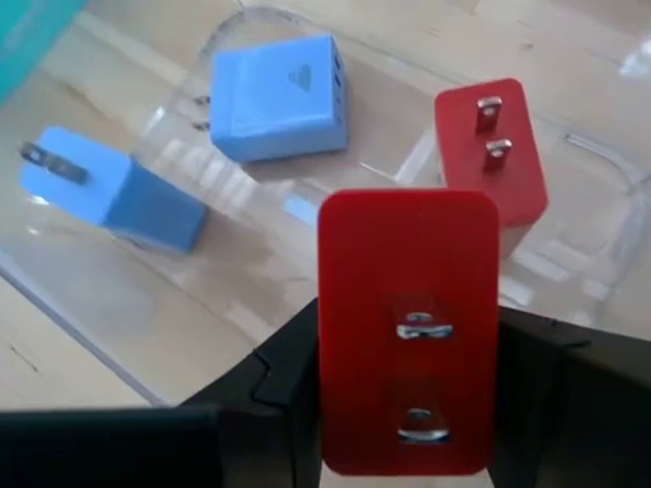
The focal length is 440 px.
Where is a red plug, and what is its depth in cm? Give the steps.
Position in the image: (491, 161)
Edge pixels: (447, 181), (539, 159)
Span in the image = sqrt((539 - 447)^2 + (181 - 159)^2) = 95 px
True span ≈ 2.8 cm
Distance from the camera = focal length * true span / span in the image = 440 * 2.8 / 95 = 13.0 cm
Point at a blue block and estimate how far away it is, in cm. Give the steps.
Position in the image: (277, 88)
Edge pixels: (269, 45), (284, 156)
Span in the image = sqrt((284 - 269)^2 + (156 - 45)^2) = 112 px
True span ≈ 4.9 cm
Distance from the camera = focal length * true span / span in the image = 440 * 4.9 / 112 = 19.2 cm
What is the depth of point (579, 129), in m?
0.188
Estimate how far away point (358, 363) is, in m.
0.072
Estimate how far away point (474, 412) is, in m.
0.072
